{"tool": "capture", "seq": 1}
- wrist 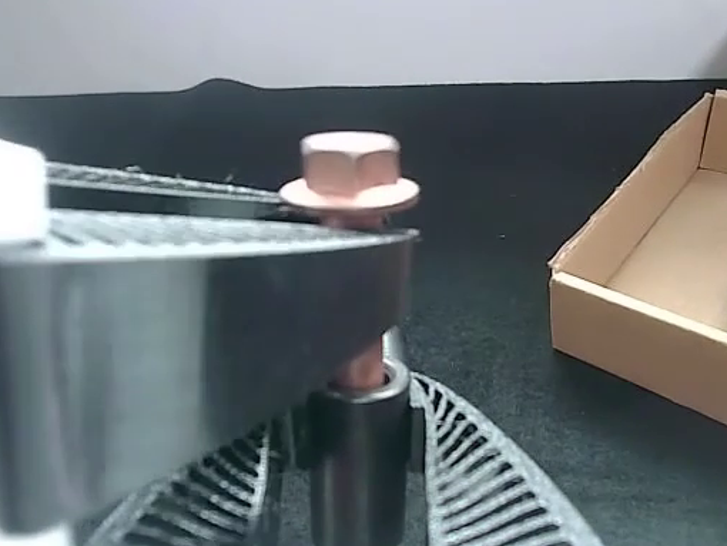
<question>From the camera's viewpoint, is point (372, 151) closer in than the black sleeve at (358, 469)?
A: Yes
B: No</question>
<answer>A</answer>
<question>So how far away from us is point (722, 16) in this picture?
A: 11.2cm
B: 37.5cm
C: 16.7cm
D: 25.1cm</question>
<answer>B</answer>
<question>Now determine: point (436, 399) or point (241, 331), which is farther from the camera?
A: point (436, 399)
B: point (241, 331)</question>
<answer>A</answer>
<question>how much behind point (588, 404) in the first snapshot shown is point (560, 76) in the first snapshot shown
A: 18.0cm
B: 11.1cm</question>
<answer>A</answer>
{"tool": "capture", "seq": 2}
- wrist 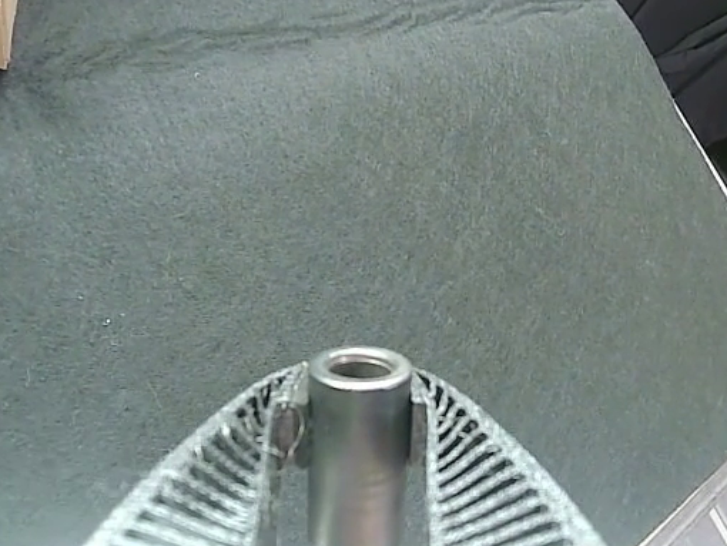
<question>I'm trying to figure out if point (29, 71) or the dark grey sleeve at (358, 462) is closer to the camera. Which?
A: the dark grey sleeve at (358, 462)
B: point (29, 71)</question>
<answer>A</answer>
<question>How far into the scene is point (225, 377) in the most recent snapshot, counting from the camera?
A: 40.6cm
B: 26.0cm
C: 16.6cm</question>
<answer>B</answer>
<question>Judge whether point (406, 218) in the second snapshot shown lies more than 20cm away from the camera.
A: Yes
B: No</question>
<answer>A</answer>
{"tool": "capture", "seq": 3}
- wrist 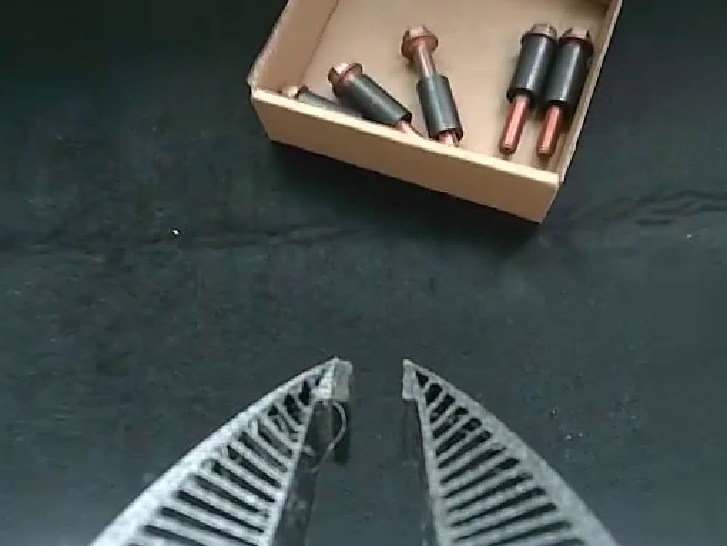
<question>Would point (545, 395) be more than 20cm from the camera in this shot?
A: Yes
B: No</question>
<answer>A</answer>
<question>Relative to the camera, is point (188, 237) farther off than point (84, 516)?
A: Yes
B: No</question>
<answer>A</answer>
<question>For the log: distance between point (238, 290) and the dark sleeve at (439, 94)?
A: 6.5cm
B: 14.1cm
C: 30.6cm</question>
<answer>B</answer>
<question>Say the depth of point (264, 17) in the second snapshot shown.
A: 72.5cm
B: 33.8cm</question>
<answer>B</answer>
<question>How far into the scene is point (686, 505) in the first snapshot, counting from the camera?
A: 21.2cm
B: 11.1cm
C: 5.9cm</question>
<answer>A</answer>
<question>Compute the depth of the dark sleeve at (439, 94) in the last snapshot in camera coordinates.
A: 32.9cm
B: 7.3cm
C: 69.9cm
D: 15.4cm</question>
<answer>A</answer>
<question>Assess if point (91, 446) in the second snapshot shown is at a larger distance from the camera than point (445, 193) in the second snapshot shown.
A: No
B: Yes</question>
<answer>A</answer>
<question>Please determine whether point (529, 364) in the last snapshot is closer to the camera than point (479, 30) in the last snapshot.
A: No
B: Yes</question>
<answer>B</answer>
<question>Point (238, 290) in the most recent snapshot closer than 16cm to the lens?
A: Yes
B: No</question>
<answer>B</answer>
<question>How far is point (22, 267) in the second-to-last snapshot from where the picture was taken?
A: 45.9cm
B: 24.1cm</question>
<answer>B</answer>
